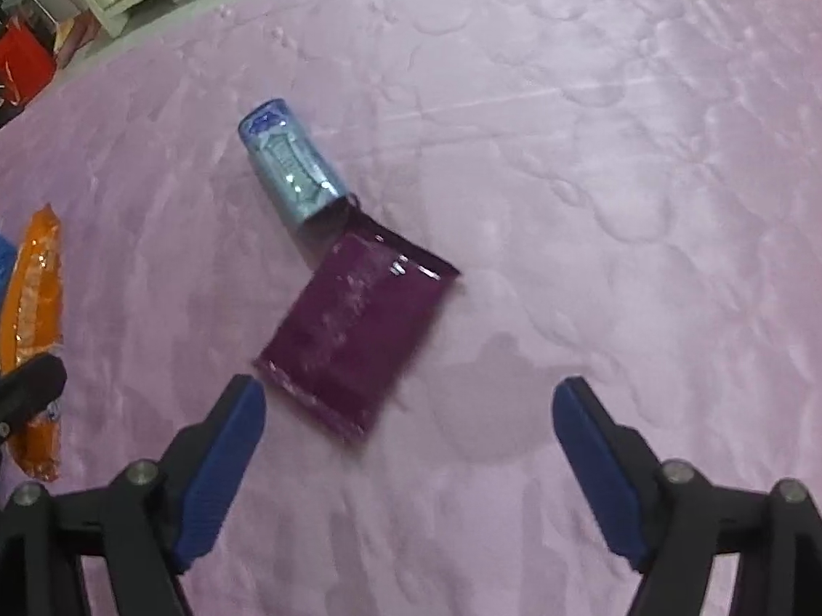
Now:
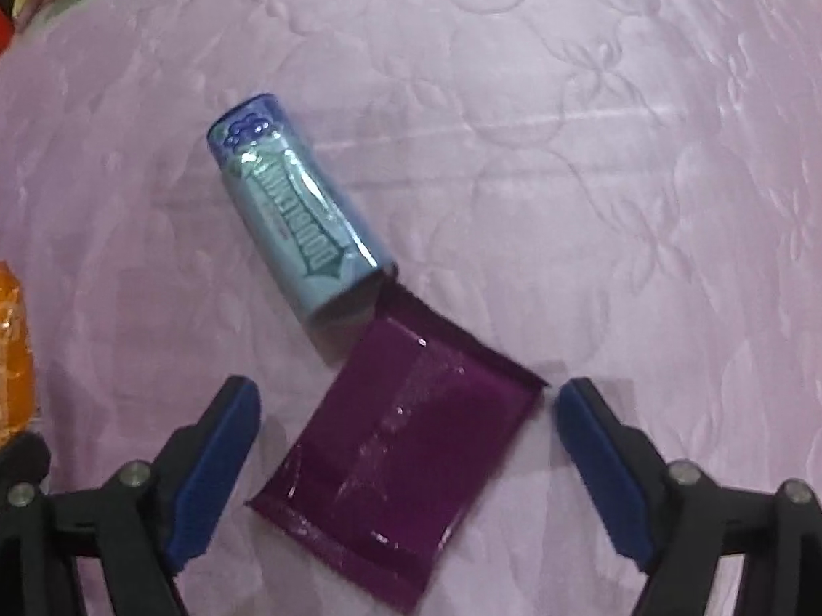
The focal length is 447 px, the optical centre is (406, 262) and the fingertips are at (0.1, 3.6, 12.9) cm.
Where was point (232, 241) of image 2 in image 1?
[253, 197]
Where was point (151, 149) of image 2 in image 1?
[198, 142]
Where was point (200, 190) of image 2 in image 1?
[233, 167]
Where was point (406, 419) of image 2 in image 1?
[361, 299]
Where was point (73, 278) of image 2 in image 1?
[135, 233]
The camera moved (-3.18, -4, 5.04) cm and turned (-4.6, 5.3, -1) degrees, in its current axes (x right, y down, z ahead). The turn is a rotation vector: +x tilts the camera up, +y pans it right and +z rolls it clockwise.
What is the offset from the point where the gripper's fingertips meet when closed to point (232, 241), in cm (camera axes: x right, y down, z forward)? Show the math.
In image 1: (253, 197)
Lens distortion: small
Without the rotation = (253, 197) rotated by (4.6, -5.3, 1) degrees = (204, 153)
Disparity in y = 153 - 241 = -88 px
Pixels from centre = 153 - 262 = -109 px
Depth = (focal length * move down - pixels from centre * move ahead) / disparity = (447 * (-4) - (-109) * 5.04) / (-88) = (-1788 - (-549.36)) / (-88) = -1238.64 / (-88) = 14.1 cm
Right of the camera ≈ -5.8 cm
Down from the camera ≈ -0.7 cm
From the fingertips = (right, down, depth) - fingertips = (-5.8, -0.7, 14.1) - (0.1, 3.6, 12.9) = (-5.9, -4.3, 1.2) cm
If I closed now, would that point be between the fingertips? no
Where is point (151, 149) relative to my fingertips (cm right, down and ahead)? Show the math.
In image 1: (198, 142)
Lens distortion: large, but it has little effect on this depth
Without the rotation = (198, 142) rotated by (4.6, -5.3, 1) degrees = (141, 91)
Disparity in y = 91 - 149 = -58 px
Pixels from centre = 91 - 262 = -171 px
Depth = (focal length * move down - pixels from centre * move ahead) / disparity = (447 * (-4) - (-171) * 5.04) / (-58) = (-1788 - (-861.84)) / (-58) = -926.16 / (-58) = 16.0 cm
Right of the camera ≈ -10.6 cm
Down from the camera ≈ -4.7 cm
From the fingertips = (right, down, depth) - fingertips = (-10.6, -4.7, 16.0) - (0.1, 3.6, 12.9) = (-10.7, -8.3, 3.1) cm
If I closed now, would that point be between the fingertips? no
